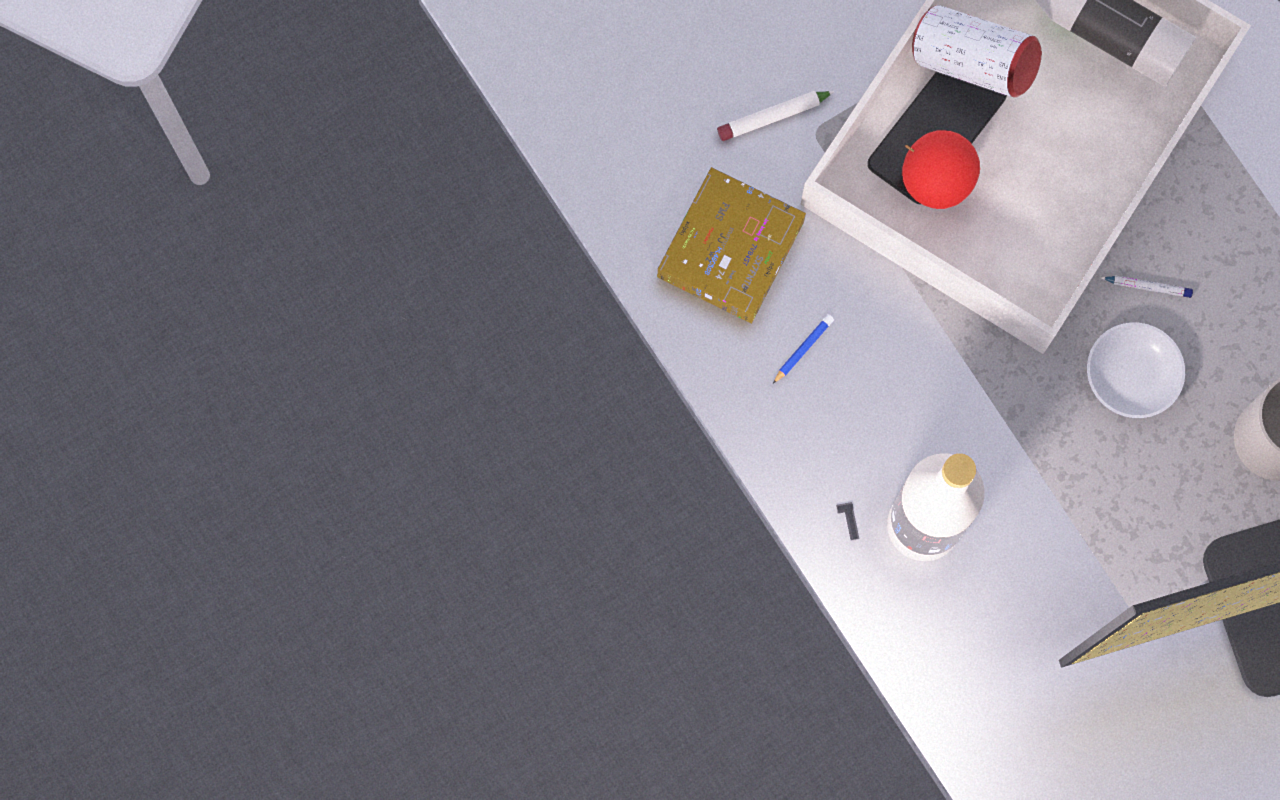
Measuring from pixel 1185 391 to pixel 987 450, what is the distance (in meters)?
0.218

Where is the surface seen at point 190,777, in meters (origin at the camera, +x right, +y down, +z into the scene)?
(-0.604, 0.507, 3.492)

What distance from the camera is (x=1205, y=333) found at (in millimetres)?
2725

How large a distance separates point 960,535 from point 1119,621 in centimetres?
36.5

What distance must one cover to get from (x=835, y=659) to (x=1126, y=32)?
1.139 meters

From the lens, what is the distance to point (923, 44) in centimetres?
270.8

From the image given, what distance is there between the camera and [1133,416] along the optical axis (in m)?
2.683

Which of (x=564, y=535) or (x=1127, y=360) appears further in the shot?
(x=564, y=535)

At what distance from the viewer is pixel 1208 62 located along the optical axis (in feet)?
9.144

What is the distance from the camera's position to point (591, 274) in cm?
364.5

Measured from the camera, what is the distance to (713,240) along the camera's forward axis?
270.9 cm

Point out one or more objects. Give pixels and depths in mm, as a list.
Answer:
- marker (772, 114): 2760 mm
- bowl (1136, 370): 2712 mm

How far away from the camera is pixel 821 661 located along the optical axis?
3529 mm

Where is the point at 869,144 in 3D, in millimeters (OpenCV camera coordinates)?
(244, -272, 2766)

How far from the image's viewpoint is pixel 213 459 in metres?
3.587

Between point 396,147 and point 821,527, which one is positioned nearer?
point 821,527

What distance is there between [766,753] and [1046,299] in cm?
100.0

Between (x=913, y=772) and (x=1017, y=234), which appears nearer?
(x=1017, y=234)
